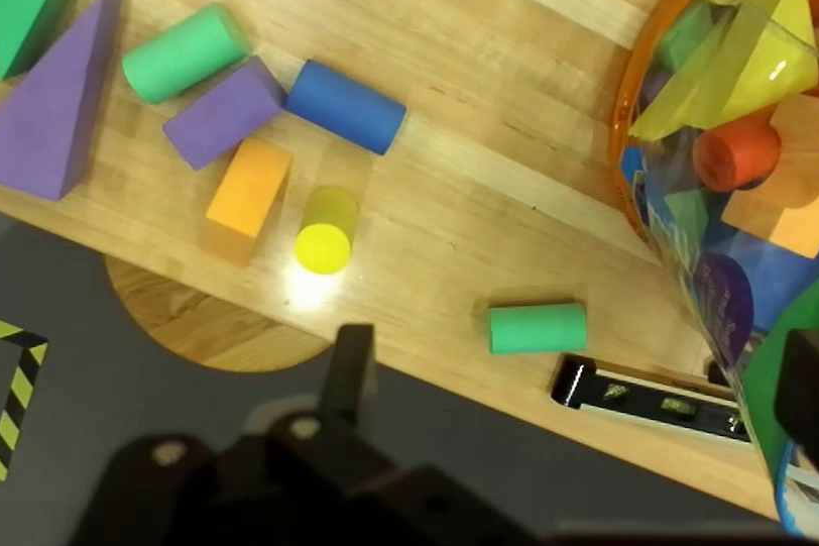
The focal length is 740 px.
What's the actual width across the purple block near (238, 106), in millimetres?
~36 mm
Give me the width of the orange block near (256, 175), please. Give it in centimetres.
~4.0 cm
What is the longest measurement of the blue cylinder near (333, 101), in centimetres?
~7.3 cm
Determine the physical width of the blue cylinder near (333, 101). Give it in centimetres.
~3.6 cm
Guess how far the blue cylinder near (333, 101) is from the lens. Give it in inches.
~19.0 in
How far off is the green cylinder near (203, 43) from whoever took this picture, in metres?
~0.474 m
